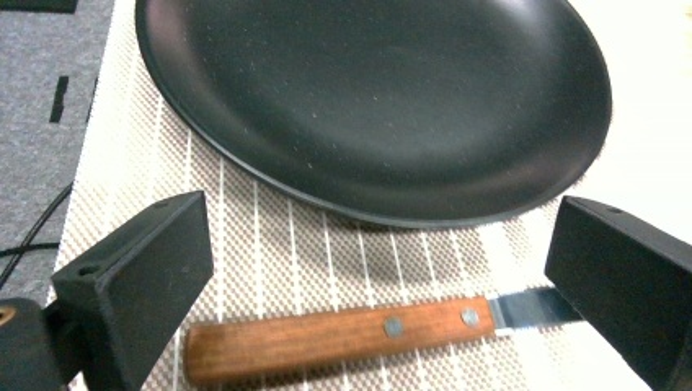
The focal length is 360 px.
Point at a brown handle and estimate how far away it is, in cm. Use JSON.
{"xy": [234, 351], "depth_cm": 10.1}
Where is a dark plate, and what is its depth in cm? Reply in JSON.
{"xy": [413, 109], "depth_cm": 16.3}
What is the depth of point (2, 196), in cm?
71.4
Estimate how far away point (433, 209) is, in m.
0.124
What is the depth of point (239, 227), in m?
0.132
